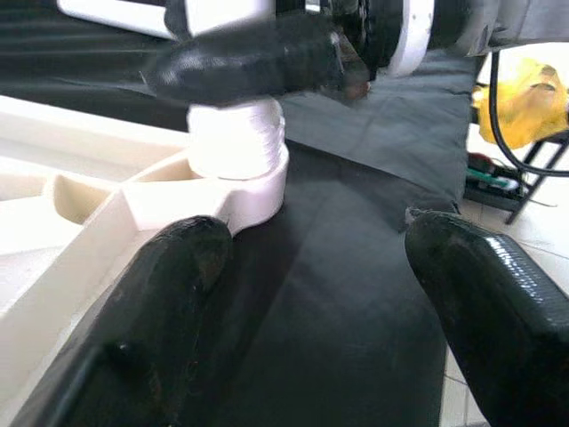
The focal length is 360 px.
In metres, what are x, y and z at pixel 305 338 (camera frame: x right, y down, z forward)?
(0.008, 0.056, 0.165)

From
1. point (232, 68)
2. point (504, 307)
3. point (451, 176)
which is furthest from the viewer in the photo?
point (451, 176)

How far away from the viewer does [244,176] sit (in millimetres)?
180

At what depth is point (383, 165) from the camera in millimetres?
260

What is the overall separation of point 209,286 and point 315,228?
0.137 meters

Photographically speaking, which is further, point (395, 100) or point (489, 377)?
point (395, 100)

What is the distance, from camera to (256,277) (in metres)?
0.189

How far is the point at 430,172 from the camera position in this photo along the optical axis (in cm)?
25.6

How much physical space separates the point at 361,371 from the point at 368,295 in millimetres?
39

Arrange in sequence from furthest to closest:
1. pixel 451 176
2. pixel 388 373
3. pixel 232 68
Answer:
1. pixel 451 176
2. pixel 388 373
3. pixel 232 68

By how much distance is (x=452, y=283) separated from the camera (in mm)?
76

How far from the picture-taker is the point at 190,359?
0.246 ft

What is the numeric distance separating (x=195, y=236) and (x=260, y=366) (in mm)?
95

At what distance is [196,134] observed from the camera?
0.172 metres

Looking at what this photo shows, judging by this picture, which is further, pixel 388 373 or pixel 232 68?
pixel 388 373

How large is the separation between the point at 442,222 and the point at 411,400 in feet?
0.314

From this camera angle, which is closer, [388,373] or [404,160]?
[388,373]

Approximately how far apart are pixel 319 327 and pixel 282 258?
0.045m

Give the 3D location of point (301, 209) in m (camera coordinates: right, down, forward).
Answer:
(0.009, -0.004, 0.229)

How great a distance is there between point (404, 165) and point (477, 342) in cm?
20.8

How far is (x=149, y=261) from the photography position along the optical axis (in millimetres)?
69

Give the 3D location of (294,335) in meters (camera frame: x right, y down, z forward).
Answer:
(0.003, 0.055, 0.166)

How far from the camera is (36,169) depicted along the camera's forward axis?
0.173m
